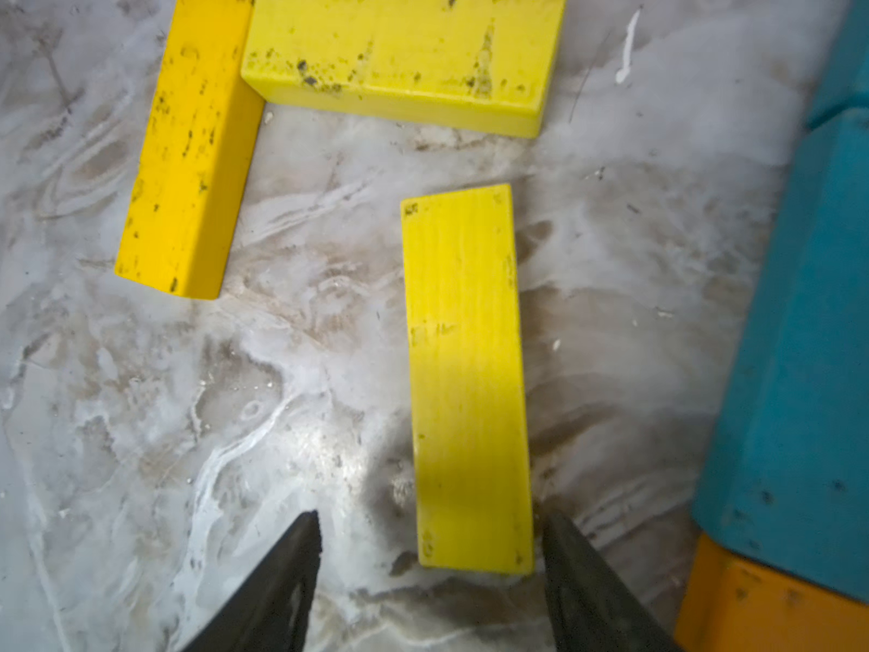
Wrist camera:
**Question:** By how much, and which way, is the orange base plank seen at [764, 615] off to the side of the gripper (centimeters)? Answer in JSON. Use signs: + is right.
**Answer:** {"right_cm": 6.9}

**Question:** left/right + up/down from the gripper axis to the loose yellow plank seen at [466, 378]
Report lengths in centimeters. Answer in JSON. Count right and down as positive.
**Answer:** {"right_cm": 0.8, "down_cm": -3.6}

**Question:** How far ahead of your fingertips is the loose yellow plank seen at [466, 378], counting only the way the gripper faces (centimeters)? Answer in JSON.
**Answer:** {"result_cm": 1.4}

